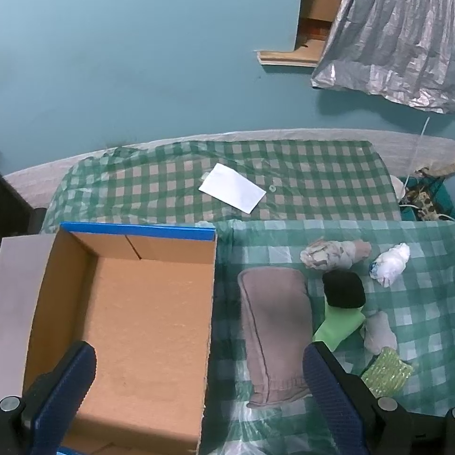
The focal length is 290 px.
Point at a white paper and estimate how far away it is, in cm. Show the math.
Location: (227, 185)
Edges: (207, 176), (259, 201)
Apparent size = √((259 - 207)² + (201 - 176)²) = 58 px
True size ≈ 18.7 cm
Depth = focal length · true size / apparent size = 290 · 18.7 / 58 = 93.5 cm
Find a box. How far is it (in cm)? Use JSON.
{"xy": [127, 289], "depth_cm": 45.1}
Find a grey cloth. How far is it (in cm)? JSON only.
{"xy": [276, 313], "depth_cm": 39.0}
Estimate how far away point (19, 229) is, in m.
1.104
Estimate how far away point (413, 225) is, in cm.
45.1
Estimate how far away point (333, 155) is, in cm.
91.7
